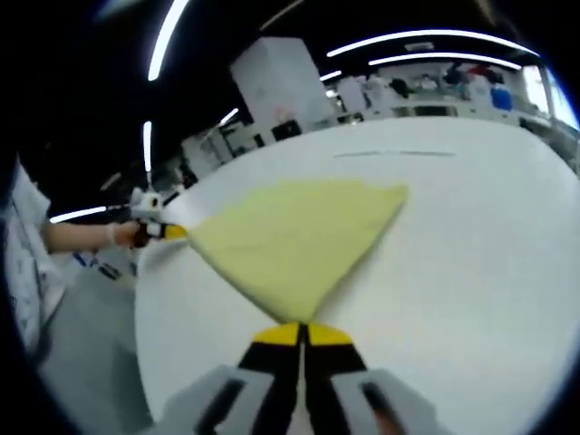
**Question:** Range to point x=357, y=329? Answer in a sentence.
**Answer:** The camera is 4.6 inches from point x=357, y=329.

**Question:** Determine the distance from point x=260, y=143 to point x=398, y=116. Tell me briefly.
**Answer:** Close to 94.8 inches.

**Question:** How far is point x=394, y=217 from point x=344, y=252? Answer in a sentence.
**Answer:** The distance is about 3.0 inches.

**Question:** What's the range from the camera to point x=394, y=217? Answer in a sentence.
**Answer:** The camera is 7.6 inches from point x=394, y=217.

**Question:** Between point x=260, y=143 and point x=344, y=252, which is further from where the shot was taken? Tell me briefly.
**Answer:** Farther: point x=260, y=143

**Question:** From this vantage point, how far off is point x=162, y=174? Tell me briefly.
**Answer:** Roughly 170.0 inches from the viewpoint.

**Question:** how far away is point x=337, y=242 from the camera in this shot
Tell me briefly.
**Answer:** Roughly 7.4 inches from the viewpoint.

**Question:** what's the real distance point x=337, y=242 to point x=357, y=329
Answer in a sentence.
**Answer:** My estimate is 3.6 inches.

